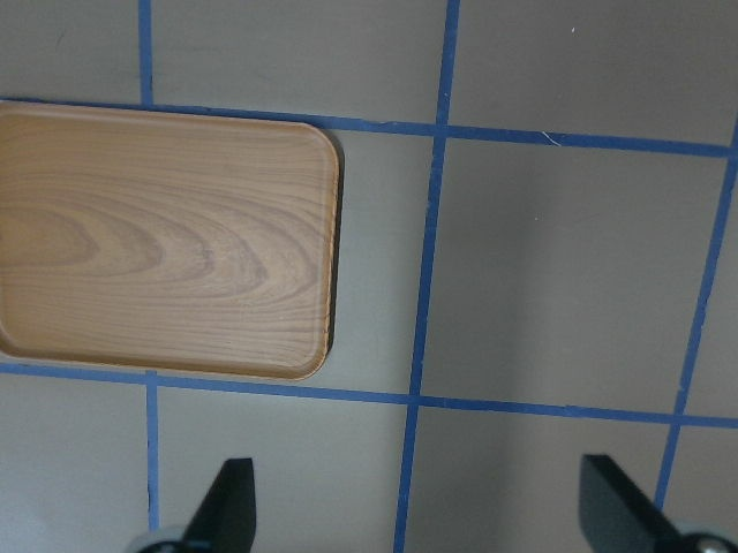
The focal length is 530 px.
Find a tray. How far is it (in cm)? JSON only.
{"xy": [167, 239], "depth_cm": 46.5}
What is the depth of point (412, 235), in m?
0.461
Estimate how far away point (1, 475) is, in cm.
52.2
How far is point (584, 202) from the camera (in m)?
0.451
